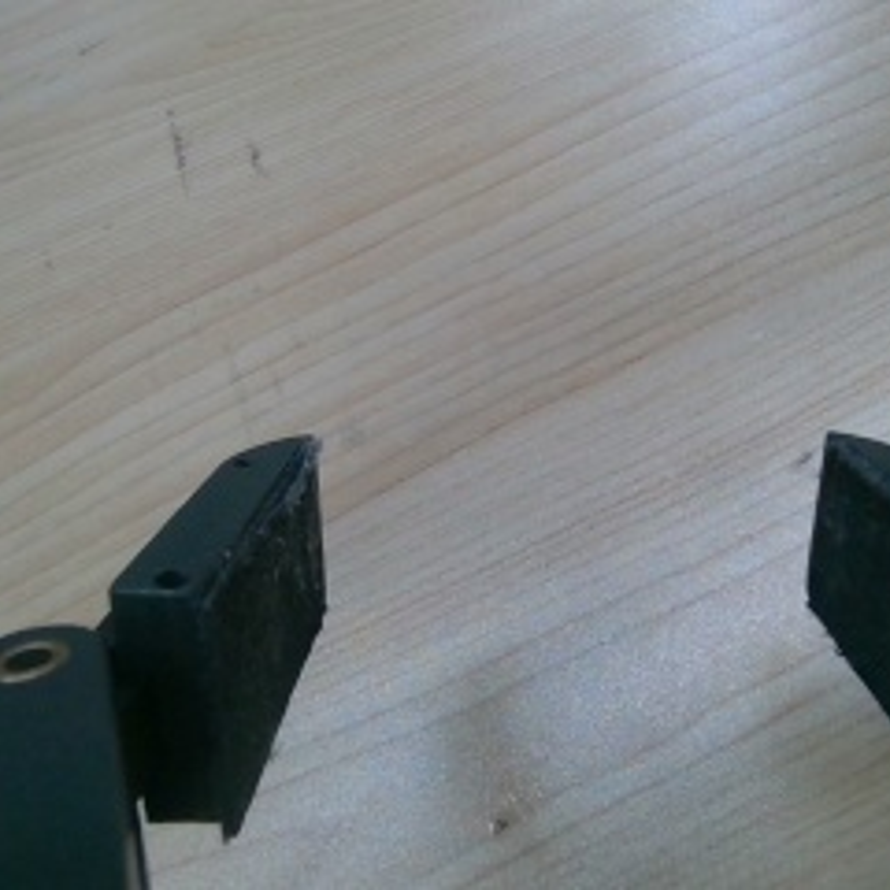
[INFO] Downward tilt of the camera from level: 58°
